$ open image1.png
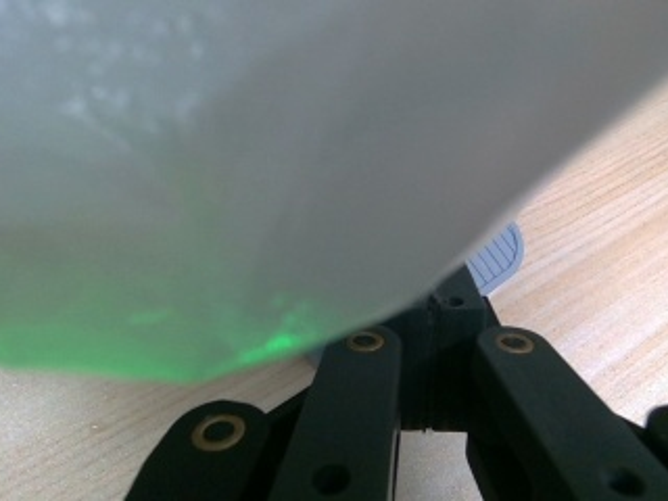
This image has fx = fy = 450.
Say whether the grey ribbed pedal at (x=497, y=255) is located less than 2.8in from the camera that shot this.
no
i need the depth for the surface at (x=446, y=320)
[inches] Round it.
3
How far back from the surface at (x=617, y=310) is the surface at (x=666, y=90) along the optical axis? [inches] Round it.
2
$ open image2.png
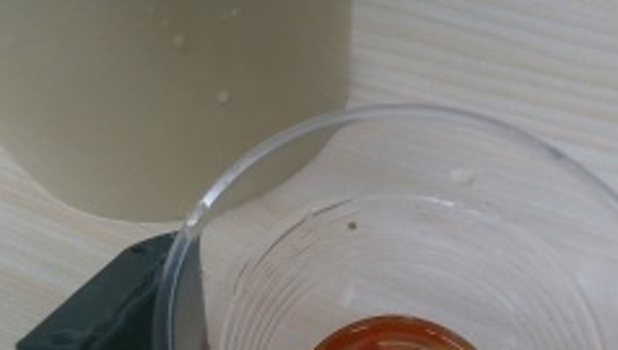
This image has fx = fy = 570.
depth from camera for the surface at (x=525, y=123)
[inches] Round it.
8
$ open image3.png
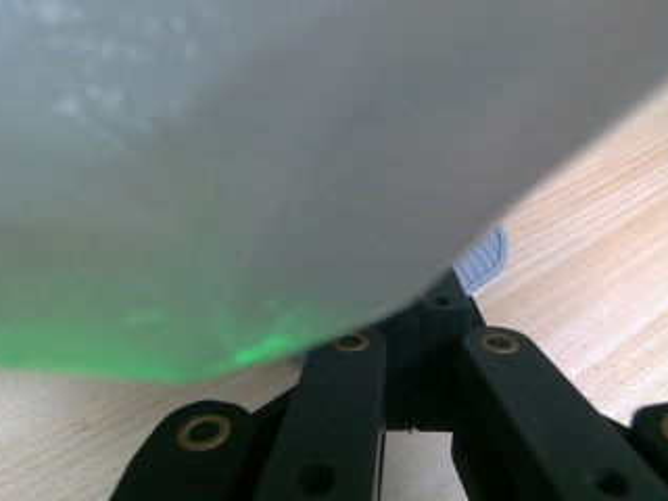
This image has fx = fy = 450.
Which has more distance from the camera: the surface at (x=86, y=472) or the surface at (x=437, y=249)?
surface at (x=437, y=249)
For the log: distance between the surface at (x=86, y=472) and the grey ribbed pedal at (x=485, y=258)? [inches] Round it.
4
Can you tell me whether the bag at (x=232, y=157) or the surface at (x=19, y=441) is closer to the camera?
surface at (x=19, y=441)
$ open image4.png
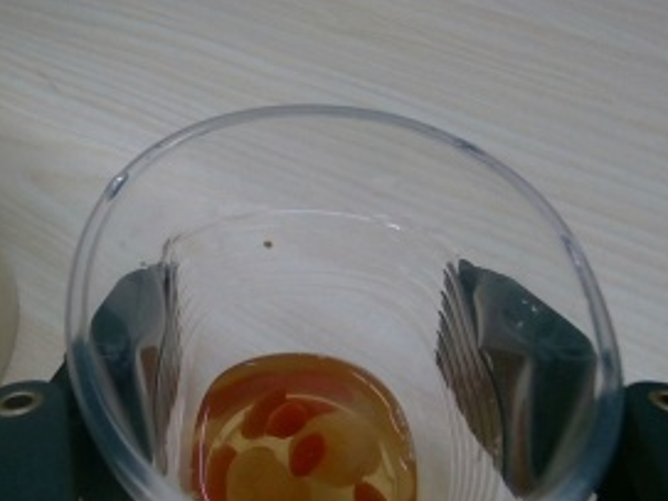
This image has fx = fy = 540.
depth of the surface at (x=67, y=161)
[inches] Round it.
9
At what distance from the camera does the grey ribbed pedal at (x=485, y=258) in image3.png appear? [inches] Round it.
5
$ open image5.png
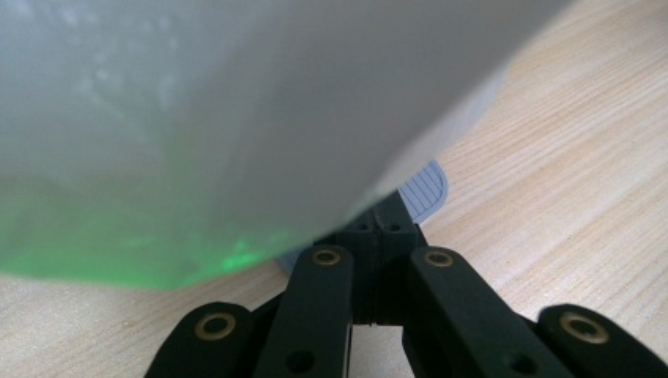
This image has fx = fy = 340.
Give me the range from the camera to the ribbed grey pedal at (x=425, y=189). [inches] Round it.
5
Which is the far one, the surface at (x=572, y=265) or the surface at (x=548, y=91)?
surface at (x=548, y=91)
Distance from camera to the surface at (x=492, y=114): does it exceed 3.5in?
yes
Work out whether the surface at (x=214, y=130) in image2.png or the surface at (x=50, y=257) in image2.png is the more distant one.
surface at (x=50, y=257) in image2.png
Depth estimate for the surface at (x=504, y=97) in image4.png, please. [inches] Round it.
11
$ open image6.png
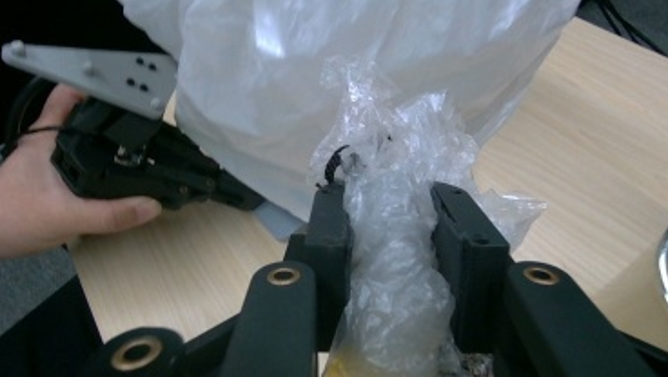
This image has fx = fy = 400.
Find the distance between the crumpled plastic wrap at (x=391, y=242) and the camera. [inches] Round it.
3
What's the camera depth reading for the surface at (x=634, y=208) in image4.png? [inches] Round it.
10
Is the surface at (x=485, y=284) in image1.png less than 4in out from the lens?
no
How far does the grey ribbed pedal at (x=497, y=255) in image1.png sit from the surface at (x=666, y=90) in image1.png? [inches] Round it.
5
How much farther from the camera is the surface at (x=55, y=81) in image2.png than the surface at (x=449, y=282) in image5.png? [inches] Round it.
3
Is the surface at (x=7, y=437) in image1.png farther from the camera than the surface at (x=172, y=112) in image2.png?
no
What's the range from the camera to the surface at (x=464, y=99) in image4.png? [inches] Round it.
11
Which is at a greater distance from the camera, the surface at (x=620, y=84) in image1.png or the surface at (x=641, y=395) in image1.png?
surface at (x=620, y=84) in image1.png
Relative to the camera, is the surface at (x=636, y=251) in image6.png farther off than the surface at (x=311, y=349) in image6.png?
yes
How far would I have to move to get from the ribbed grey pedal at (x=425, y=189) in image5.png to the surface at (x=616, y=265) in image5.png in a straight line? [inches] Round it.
3
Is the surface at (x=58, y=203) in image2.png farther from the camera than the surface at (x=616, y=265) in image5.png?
yes
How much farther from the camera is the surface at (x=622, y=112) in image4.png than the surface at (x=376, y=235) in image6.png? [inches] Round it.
8
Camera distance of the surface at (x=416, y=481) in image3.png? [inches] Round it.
4
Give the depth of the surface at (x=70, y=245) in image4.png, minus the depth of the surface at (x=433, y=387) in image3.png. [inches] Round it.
5
